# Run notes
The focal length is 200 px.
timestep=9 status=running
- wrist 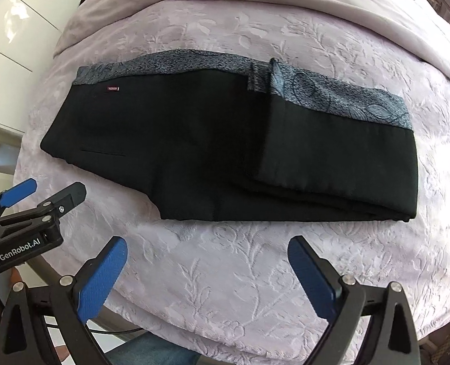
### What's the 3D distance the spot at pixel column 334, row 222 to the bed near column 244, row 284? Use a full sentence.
The Euclidean distance from the spot at pixel column 334, row 222 to the bed near column 244, row 284 measures 123 millimetres.

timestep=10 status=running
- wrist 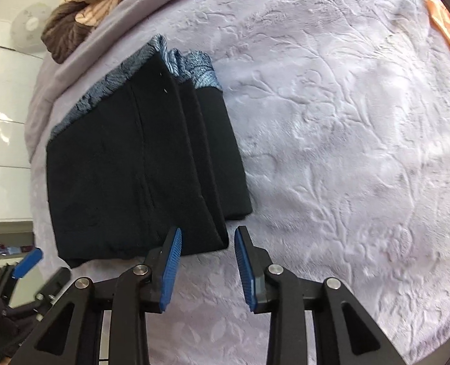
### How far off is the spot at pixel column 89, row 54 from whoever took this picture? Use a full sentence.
The depth of the spot at pixel column 89, row 54 is 263 millimetres.

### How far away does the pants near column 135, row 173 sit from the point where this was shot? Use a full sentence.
Looking through the camera, the pants near column 135, row 173 are about 143 millimetres away.

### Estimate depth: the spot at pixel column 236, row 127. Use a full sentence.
In camera coordinates, the spot at pixel column 236, row 127 has a depth of 176 millimetres.

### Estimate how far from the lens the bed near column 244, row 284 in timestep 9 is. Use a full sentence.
From the lens, the bed near column 244, row 284 in timestep 9 is about 197 millimetres away.

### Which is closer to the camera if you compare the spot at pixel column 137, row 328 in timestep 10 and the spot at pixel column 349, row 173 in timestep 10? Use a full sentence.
Of the spot at pixel column 349, row 173 in timestep 10 and the spot at pixel column 137, row 328 in timestep 10, the one nearer the lens is the spot at pixel column 137, row 328 in timestep 10.

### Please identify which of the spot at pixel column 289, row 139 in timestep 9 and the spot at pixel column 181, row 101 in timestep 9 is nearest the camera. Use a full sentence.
Between the spot at pixel column 289, row 139 in timestep 9 and the spot at pixel column 181, row 101 in timestep 9, the lens is nearest to the spot at pixel column 289, row 139 in timestep 9.

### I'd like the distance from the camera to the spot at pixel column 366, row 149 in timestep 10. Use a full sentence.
The depth at the spot at pixel column 366, row 149 in timestep 10 is 121 millimetres.

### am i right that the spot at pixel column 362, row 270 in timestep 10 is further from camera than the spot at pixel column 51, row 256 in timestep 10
No.

